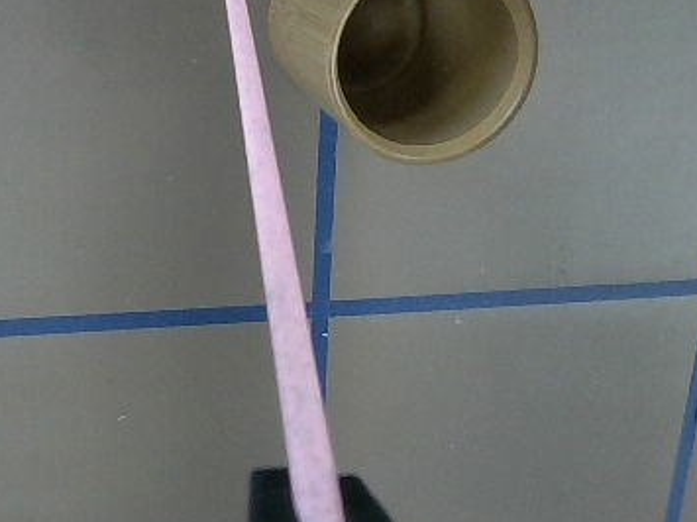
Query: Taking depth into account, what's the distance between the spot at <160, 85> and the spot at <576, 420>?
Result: 32.5 centimeters
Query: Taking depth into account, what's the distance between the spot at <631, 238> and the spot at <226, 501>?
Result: 27.8 centimeters
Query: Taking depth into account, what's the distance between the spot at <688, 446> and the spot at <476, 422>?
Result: 14.5 centimeters
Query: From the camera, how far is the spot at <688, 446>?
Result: 60.9 centimeters
